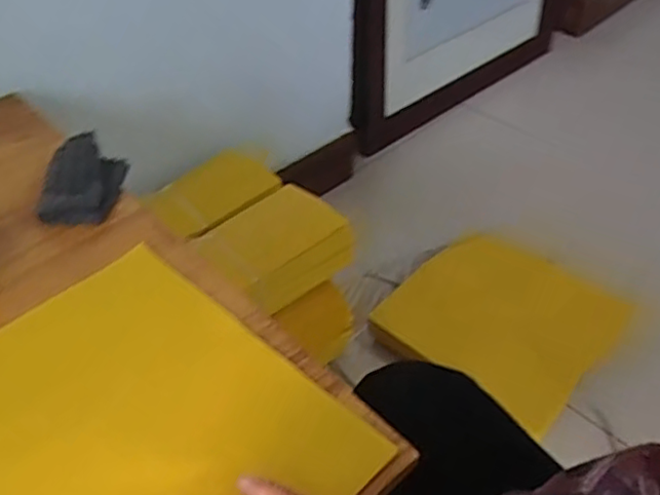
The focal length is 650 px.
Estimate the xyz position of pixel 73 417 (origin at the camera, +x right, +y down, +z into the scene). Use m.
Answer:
(-0.178, 0.118, 0.452)

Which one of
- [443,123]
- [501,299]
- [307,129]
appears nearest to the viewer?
[501,299]

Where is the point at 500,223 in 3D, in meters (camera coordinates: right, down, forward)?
(0.416, -0.059, 1.595)

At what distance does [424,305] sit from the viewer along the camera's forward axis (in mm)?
1041

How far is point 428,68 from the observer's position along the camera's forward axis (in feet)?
4.731

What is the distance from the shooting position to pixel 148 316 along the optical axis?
512mm

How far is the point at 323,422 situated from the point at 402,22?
1044 mm

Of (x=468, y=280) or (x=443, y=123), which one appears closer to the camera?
(x=468, y=280)

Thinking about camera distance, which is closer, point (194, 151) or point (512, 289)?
point (512, 289)

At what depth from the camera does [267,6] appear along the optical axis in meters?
1.194

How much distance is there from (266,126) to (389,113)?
0.275 meters

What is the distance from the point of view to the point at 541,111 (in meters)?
1.590

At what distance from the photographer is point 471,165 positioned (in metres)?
1.575

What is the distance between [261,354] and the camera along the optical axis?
1.640 ft

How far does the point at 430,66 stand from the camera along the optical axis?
1.446 meters

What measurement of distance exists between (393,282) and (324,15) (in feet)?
1.621

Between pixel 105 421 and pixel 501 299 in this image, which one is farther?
pixel 501 299

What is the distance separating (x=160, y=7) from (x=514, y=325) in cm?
85.7

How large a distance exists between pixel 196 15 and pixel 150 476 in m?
0.994

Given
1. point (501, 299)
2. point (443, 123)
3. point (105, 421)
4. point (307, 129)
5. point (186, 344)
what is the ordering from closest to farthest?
1. point (105, 421)
2. point (186, 344)
3. point (501, 299)
4. point (307, 129)
5. point (443, 123)

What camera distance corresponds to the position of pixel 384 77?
136.7 cm

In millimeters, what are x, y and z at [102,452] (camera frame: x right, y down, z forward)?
(-153, 138, 439)

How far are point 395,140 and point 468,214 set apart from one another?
0.272 metres
